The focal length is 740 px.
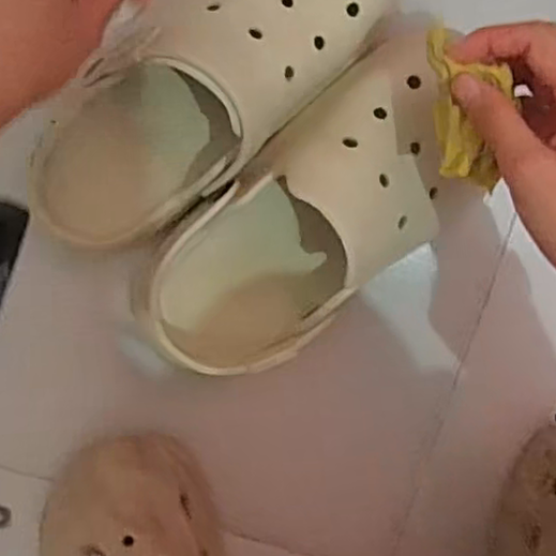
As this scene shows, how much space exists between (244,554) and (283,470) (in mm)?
62

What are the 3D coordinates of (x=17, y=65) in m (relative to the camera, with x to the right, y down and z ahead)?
(-0.096, -0.079, 0.262)

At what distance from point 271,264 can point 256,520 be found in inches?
7.14

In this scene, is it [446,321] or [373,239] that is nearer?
[373,239]

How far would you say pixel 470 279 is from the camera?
48.5cm

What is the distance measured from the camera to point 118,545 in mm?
443

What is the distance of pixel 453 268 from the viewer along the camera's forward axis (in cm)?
48.6

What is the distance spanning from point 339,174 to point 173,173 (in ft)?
0.36

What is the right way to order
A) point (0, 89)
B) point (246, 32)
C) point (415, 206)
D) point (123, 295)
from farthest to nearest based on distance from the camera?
point (123, 295), point (415, 206), point (246, 32), point (0, 89)

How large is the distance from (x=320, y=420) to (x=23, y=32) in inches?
13.02

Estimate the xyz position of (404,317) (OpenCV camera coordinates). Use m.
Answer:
(0.082, 0.023, 0.489)

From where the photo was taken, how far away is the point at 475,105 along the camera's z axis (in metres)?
0.33

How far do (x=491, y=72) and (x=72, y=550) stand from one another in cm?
35.3

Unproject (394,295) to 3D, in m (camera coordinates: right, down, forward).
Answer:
(0.075, 0.009, 0.484)

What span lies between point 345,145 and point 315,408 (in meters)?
0.20

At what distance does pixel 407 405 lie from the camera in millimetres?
505

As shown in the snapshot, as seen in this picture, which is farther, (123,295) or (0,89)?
(123,295)

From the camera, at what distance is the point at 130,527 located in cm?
44.4

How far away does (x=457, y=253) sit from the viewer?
482 millimetres

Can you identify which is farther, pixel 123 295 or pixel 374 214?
pixel 123 295

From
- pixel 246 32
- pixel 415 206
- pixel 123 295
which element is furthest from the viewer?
pixel 123 295

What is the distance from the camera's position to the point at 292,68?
37.6cm

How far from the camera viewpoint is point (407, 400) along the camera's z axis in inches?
19.85
